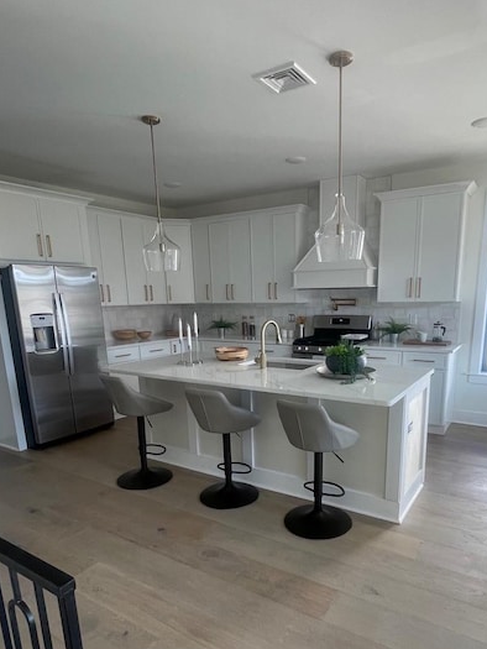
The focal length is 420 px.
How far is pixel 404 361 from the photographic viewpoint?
442cm

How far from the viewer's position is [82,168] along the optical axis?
4.76 metres

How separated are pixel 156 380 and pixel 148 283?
2587mm

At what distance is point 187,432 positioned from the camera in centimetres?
368

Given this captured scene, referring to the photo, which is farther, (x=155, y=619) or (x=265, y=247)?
(x=265, y=247)

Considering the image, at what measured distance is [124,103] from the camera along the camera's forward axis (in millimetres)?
3173

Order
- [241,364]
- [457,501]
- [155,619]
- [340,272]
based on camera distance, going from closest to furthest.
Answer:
1. [155,619]
2. [457,501]
3. [241,364]
4. [340,272]

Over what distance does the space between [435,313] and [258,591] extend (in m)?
3.84

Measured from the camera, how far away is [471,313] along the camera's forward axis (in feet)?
15.0

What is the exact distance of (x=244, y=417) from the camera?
9.37ft

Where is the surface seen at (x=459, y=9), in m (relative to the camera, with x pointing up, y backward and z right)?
(1.42, -2.17, 1.02)

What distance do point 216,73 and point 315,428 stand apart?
84.8 inches

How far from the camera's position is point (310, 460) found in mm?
2989

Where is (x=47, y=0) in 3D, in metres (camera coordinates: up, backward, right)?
(1.35, -2.17, -0.82)

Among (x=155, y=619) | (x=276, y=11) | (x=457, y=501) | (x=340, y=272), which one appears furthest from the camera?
(x=340, y=272)

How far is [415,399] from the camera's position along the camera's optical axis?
2767 millimetres

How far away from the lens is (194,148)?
4.12 metres

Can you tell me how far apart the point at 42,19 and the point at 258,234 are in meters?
3.67

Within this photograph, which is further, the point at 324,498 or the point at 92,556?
the point at 324,498

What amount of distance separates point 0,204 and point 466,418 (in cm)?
527

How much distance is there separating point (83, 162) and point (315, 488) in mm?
3783

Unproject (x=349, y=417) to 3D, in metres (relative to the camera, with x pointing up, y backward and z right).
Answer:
(-0.66, -2.82, 0.75)

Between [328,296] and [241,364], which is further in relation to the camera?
[328,296]
